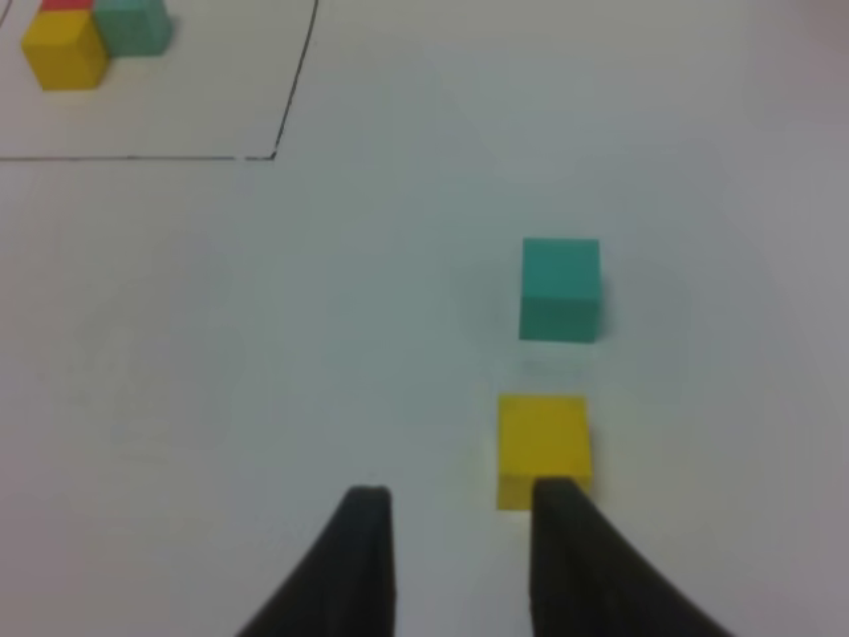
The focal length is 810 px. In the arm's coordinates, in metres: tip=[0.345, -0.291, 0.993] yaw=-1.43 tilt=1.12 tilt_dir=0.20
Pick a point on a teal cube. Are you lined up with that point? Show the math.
Teal cube: pixel (560, 287)
Going straight down, the gripper lands: below the image
Offset right in the image ≈ 0.053 m
Offset up in the image ≈ 0.223 m
Image right, in the arm's axes = (cos(yaw), sin(yaw)) = (cos(-1.43), sin(-1.43)) = (0.140, -0.990)
Image up, in the arm's axes = (-sin(yaw), cos(yaw)) = (0.990, 0.140)
Move = offset right * image right + offset up * image up = 0.053 * (0.140, -0.990) + 0.223 * (0.990, 0.140) = (0.228, -0.021) m
New position = tip + move = (0.345, -0.291) + (0.228, -0.021) = (0.573, -0.312) m
Distance to move = sqrt(0.228^2 + (-0.021)^2) = 0.229 m
Lined up (within 0.02 m)? 0.229 >= 0.02, so no
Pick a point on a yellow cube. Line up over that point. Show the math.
Yellow cube: pixel (544, 445)
Going straight down, the gripper lands: below the image
Offset right in the image ≈ 0.035 m
Offset up in the image ≈ 0.137 m
Image right, in the arm's axes = (cos(yaw), sin(yaw)) = (cos(-1.43), sin(-1.43)) = (0.140, -0.990)
Image up, in the arm's axes = (-sin(yaw), cos(yaw)) = (0.990, 0.140)
Move = offset right * image right + offset up * image up = 0.035 * (0.140, -0.990) + 0.137 * (0.990, 0.140) = (0.141, -0.015) m
New position = tip + move = (0.345, -0.291) + (0.141, -0.015) = (0.486, -0.306) m
Distance to move = sqrt(0.141^2 + (-0.015)^2) = 0.142 m
Lined up before the move (within 0.02 m)? 0.142 >= 0.02, so no
